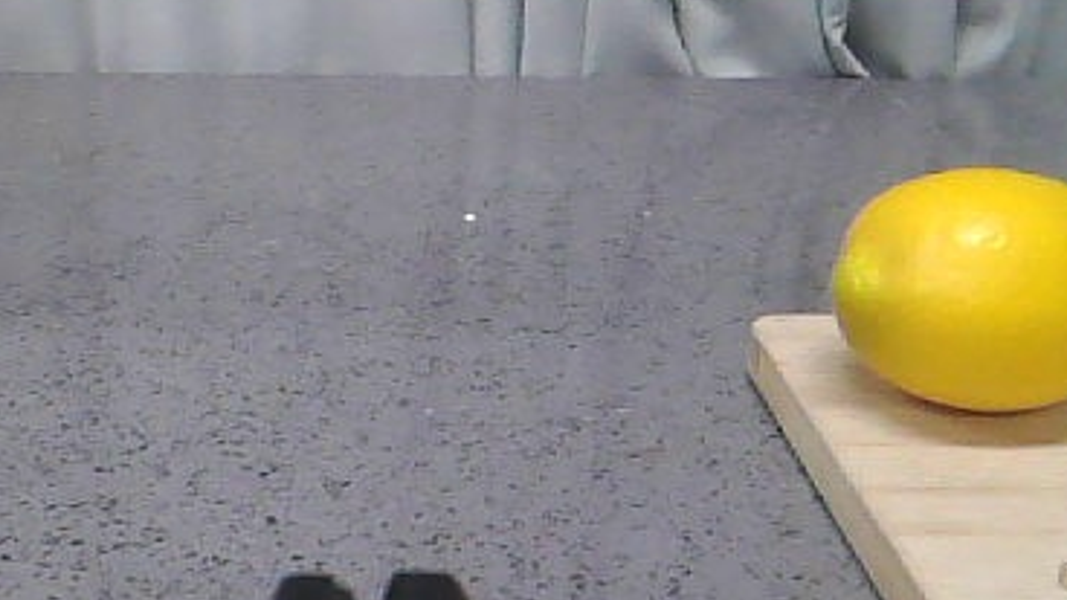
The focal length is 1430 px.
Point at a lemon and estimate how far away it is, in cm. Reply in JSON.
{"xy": [995, 291], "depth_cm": 34.8}
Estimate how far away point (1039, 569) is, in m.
0.325
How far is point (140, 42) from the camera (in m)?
0.749
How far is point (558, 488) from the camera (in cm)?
38.6
